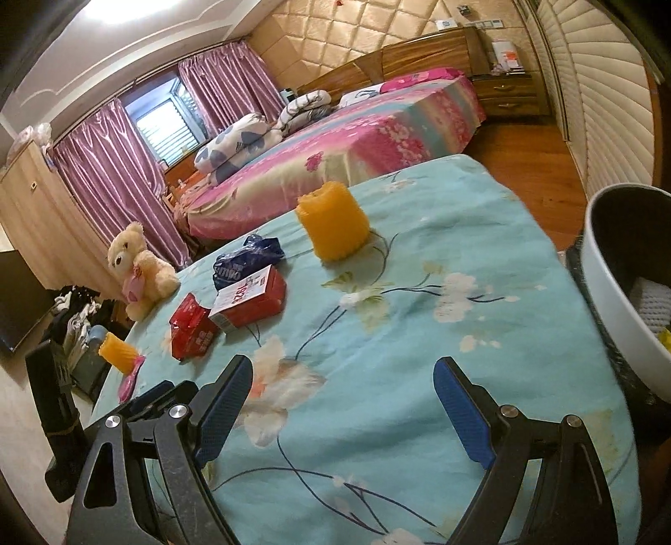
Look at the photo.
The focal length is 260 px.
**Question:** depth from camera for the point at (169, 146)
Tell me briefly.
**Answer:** It's 227.1 cm away.

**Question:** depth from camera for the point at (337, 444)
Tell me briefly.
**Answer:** It's 13.6 cm away.

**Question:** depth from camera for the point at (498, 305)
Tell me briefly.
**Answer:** It's 14.7 cm away.

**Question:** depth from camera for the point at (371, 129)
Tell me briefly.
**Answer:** It's 67.4 cm away.

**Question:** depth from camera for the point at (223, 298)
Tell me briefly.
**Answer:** It's 27.8 cm away.

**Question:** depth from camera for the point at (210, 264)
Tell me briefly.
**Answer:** It's 47.5 cm away.

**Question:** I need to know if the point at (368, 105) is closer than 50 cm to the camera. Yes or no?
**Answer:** no

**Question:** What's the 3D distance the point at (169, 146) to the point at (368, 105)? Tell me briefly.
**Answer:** I'd say 259.3 cm.

